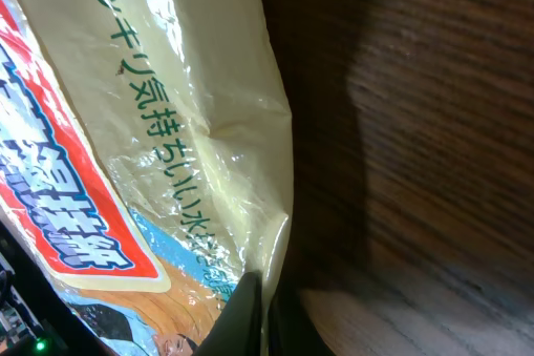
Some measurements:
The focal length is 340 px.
From the fingertips, the distance to the snack bag at (x=109, y=100) comes to six centimetres.
